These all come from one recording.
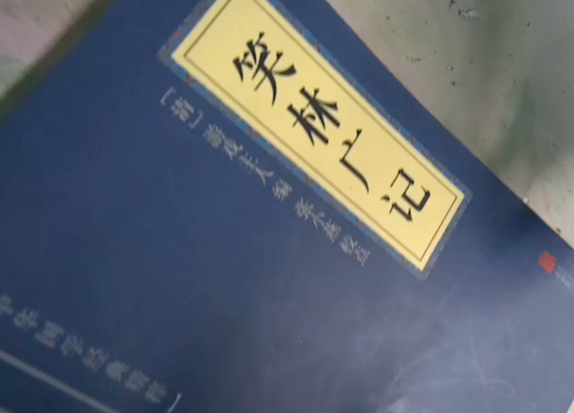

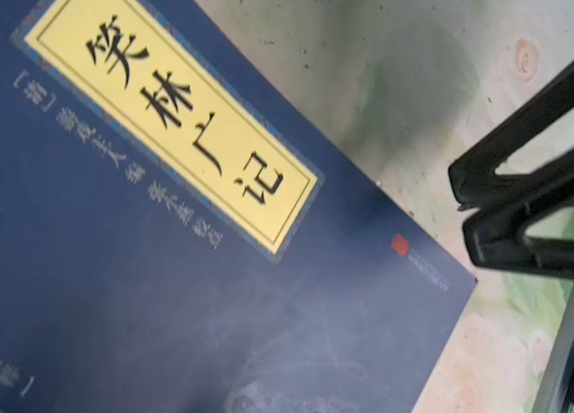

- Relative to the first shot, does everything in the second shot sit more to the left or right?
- left
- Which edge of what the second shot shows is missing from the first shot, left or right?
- right
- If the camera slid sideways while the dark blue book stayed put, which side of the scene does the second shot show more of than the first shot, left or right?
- right
